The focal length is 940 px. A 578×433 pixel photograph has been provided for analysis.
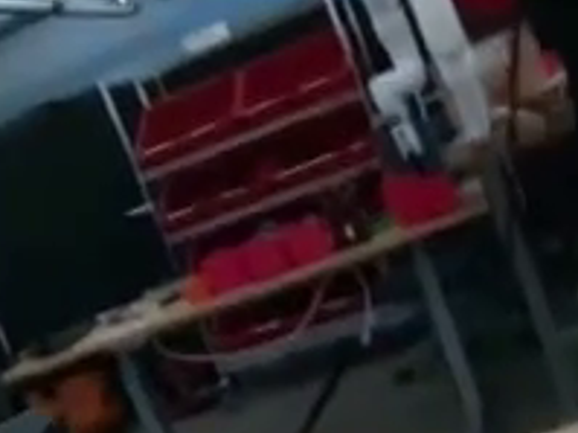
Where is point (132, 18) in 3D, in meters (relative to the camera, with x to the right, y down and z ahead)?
(-0.812, -1.020, 5.074)

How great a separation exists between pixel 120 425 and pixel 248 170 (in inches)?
60.48

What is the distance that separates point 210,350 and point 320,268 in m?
0.821

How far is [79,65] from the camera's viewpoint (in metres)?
5.055

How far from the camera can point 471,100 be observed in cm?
253.5

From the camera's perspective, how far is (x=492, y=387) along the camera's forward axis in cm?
328.7

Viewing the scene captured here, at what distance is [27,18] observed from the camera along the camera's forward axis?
504.7 cm

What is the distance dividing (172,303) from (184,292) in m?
0.066

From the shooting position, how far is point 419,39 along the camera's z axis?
254.5cm

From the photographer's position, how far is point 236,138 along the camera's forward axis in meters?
3.729

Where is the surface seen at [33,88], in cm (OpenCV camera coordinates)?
(-132.1, -65.2, 503.8)

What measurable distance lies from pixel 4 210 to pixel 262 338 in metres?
1.600

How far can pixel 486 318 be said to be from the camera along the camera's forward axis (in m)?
3.256

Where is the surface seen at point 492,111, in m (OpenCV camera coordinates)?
(0.549, -0.277, 2.543)

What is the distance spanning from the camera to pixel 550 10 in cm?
58.8

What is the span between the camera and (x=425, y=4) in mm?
2421
